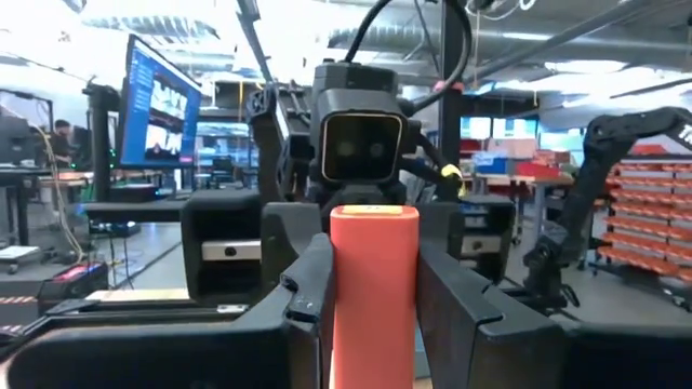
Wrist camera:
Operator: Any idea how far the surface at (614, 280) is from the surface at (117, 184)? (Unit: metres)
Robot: 3.83 meters
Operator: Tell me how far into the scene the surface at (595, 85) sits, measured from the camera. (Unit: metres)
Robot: 4.74 meters
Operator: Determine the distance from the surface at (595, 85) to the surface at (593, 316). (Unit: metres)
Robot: 3.69 meters
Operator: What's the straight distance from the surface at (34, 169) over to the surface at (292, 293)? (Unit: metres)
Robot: 4.44 meters
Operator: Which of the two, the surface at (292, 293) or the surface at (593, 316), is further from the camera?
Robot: the surface at (593, 316)
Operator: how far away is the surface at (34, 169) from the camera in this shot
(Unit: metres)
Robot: 3.33 meters
